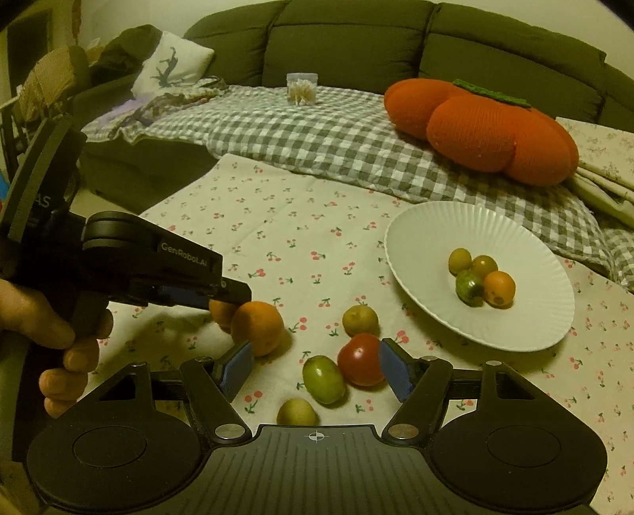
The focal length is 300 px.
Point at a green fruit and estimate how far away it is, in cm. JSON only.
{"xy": [323, 378], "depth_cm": 19.0}
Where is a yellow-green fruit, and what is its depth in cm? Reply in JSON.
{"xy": [359, 320], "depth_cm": 22.9}
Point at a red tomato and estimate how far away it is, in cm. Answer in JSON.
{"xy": [361, 359], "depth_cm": 19.8}
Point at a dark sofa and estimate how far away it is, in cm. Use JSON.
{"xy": [357, 44], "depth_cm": 73.1}
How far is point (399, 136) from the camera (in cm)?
42.9
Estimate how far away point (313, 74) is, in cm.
55.7
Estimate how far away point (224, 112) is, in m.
0.580
